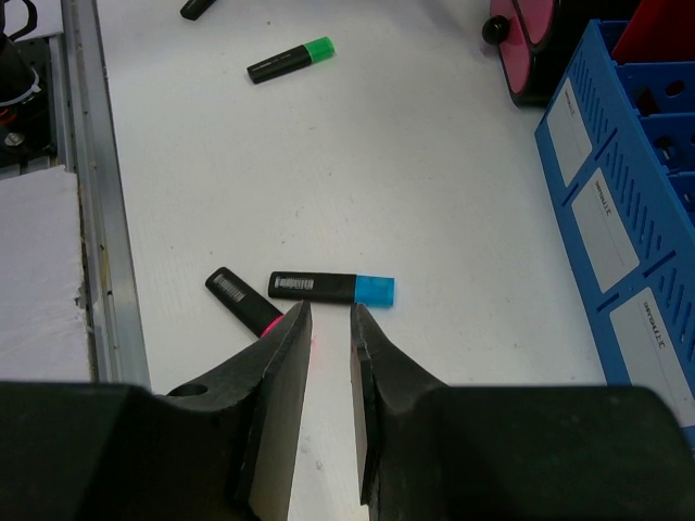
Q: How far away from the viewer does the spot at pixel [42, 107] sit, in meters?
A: 0.474 m
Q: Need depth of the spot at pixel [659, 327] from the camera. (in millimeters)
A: 271 mm
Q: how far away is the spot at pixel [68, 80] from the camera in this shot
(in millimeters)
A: 512 mm
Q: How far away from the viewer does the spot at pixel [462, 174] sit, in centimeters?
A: 42.6 cm
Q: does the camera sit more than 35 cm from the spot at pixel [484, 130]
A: Yes
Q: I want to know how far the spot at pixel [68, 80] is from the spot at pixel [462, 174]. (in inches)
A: 18.9 in
